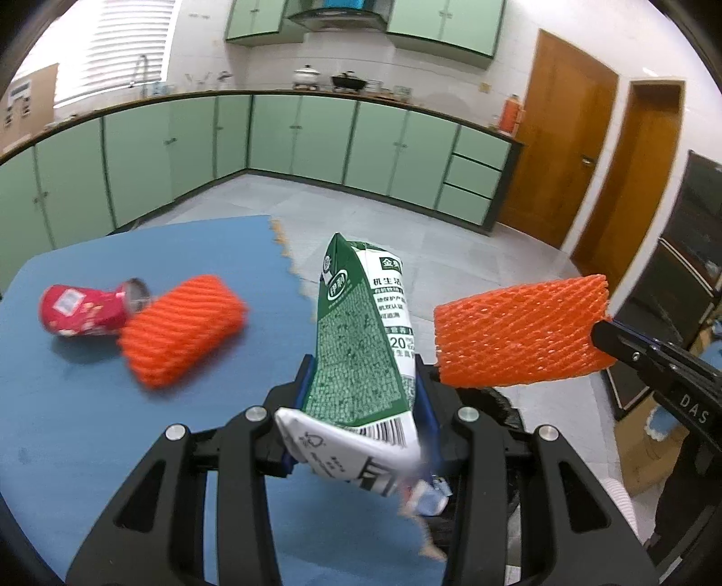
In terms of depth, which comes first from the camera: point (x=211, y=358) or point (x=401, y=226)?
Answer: Out of point (x=211, y=358) and point (x=401, y=226), closest to the camera is point (x=211, y=358).
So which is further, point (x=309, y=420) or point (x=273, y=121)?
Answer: Of the pair point (x=309, y=420) and point (x=273, y=121), the one farther out is point (x=273, y=121).
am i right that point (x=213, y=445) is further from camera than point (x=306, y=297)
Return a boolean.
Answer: False
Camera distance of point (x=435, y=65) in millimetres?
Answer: The depth of point (x=435, y=65) is 1679 millimetres.
